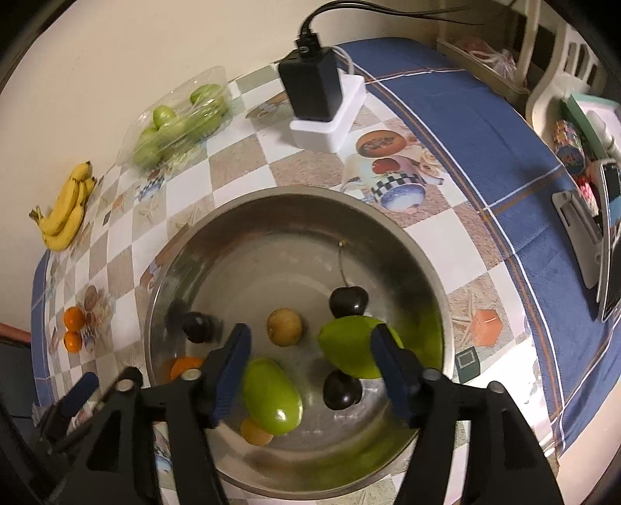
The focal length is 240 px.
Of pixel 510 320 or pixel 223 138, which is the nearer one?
pixel 510 320

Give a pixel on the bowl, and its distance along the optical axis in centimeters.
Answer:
(294,198), 17.3 centimeters

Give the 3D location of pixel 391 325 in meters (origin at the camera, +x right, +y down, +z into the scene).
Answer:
(0.058, 0.041, 0.159)

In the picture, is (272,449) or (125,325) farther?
(125,325)

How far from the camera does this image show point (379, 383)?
0.496ft

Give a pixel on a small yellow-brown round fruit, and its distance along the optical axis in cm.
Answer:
(284,327), 15.4 cm

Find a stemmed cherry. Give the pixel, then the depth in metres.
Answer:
(348,301), 0.154 metres

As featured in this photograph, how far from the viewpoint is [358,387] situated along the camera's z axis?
13.8 centimetres

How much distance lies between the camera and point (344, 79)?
0.207 m

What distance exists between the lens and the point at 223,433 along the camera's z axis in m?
0.156

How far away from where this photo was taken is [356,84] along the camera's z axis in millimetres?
202

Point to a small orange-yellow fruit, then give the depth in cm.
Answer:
(255,432), 13.8 cm

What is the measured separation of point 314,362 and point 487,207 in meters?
0.200

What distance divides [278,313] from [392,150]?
0.183m

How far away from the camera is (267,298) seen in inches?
7.37

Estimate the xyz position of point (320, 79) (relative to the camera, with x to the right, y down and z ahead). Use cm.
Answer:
(0.9, -14.6, 14.3)

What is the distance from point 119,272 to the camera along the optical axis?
23.8 cm

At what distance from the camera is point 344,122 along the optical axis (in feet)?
0.663

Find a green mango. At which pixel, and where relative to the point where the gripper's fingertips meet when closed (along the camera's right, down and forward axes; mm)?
(349, 345), offset (22, 8, 0)

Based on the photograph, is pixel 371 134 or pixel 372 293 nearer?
pixel 372 293

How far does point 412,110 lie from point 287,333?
0.268 metres

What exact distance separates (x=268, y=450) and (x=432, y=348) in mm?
149

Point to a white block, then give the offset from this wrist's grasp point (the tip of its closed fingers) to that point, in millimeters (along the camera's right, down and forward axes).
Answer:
(318, 134), offset (7, -159, 68)
